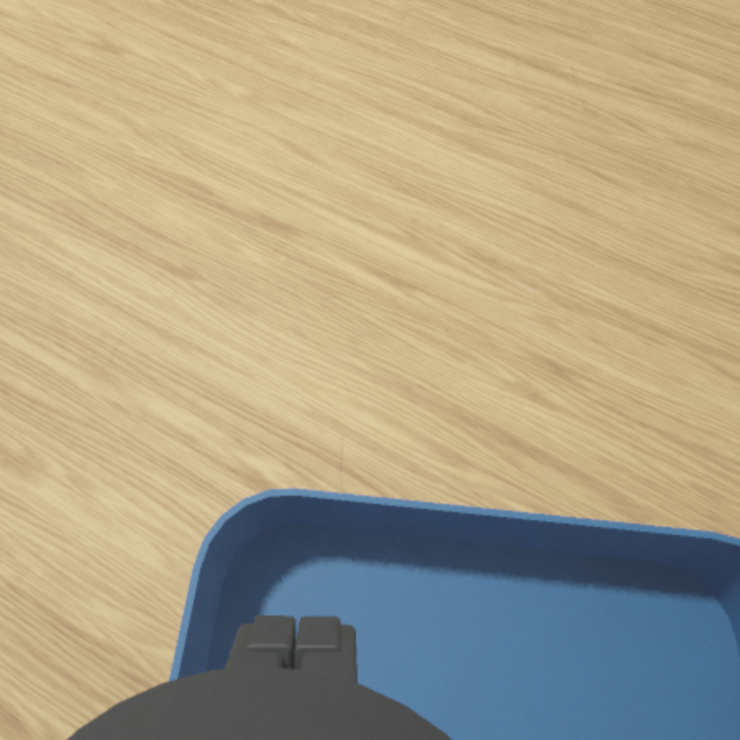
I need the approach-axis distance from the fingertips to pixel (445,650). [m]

It's 0.134 m.

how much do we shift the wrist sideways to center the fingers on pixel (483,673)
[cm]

Looks like 7.7 cm to the right.

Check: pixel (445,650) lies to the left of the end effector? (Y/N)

N.

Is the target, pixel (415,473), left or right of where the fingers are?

Going by the photo, right.

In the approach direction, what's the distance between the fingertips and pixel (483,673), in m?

Approximately 0.129 m.

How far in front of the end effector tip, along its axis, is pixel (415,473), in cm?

18.2 cm in the pointing direction.

